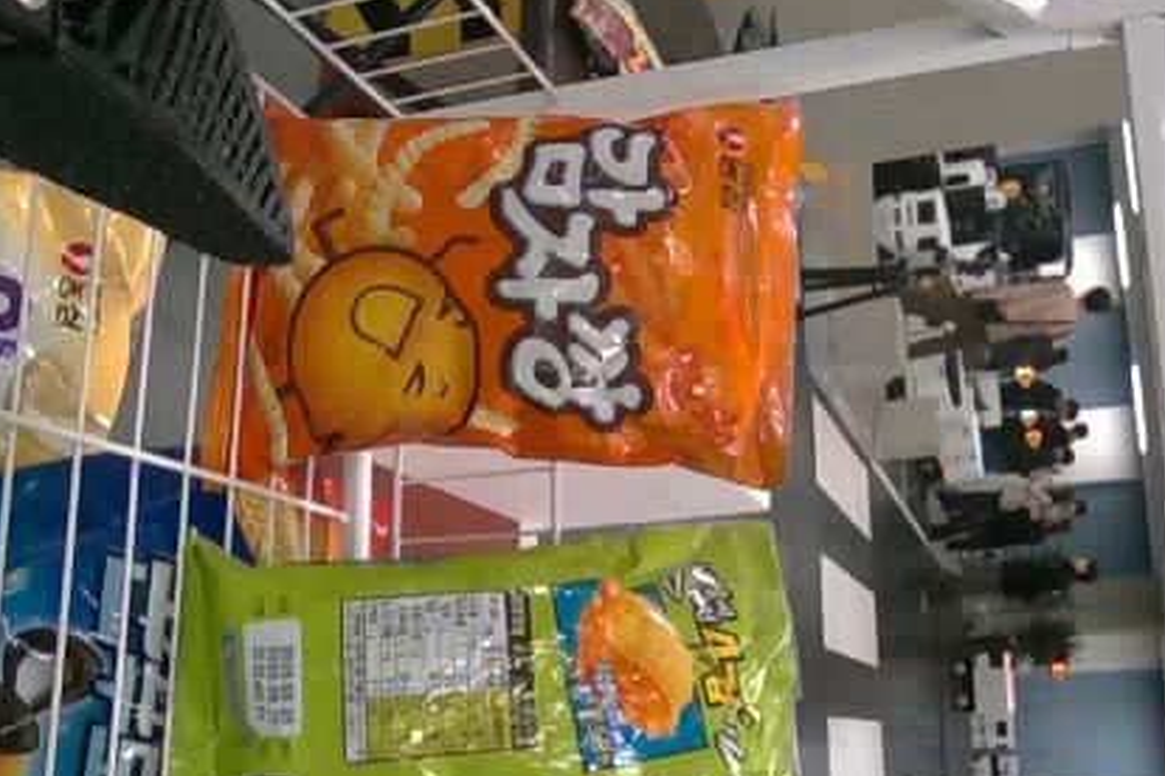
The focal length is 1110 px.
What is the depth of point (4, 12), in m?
0.09
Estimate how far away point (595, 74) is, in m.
1.28
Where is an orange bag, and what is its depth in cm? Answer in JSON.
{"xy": [550, 285], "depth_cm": 41.1}
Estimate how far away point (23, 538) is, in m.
0.45
